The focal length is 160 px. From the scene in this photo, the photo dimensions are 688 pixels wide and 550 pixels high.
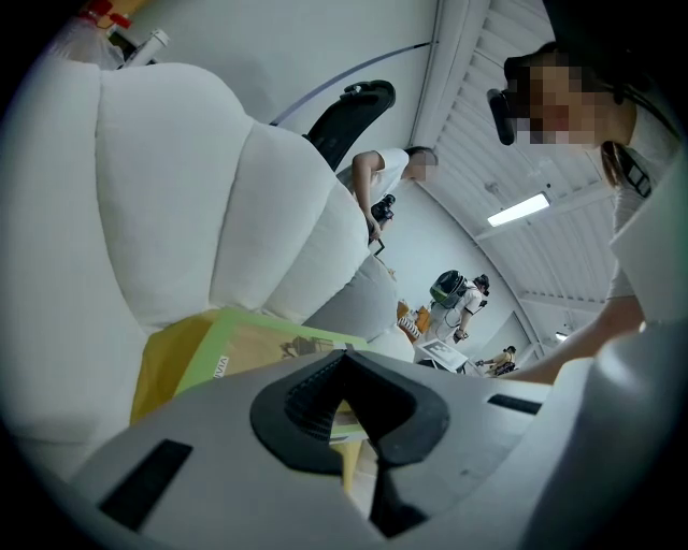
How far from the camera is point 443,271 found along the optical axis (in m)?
3.05

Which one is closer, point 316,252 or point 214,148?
point 214,148

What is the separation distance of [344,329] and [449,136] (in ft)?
10.29

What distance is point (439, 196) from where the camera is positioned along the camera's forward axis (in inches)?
119.82

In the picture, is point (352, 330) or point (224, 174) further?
point (352, 330)

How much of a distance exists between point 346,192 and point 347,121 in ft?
1.30

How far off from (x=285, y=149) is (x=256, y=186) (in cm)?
9.6

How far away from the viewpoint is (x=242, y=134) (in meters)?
0.18

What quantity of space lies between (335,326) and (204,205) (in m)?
0.36

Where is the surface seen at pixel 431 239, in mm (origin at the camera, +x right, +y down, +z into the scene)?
(1897, -714, 3105)

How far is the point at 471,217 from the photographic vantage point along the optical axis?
2804 millimetres

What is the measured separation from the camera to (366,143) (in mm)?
1540

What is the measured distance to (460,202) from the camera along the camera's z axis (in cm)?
277.0

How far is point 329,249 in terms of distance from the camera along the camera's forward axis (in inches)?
14.41

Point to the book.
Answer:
(259, 345)

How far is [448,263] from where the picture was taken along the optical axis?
9.985 feet

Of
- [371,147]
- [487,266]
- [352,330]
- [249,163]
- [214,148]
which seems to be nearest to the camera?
[214,148]

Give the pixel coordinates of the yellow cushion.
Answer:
[162,366]

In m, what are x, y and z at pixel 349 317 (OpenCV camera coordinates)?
(0.023, 0.115, 0.408)
